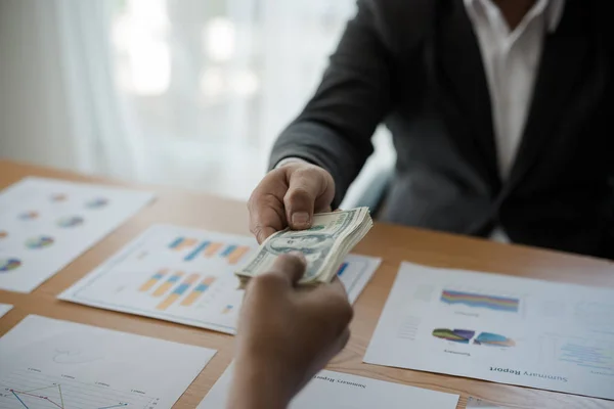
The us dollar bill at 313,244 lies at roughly 100.5 centimetres from the camera.
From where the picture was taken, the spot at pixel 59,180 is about 143.3 centimetres away.
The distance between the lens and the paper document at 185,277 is 116.9 centimetres.
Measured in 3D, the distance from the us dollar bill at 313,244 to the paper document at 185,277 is 21.6 centimetres.
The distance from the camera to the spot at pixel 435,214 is 143.9 centimetres.
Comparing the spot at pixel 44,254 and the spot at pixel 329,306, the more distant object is the spot at pixel 44,254.
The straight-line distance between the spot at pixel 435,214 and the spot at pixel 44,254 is 51.0 centimetres.
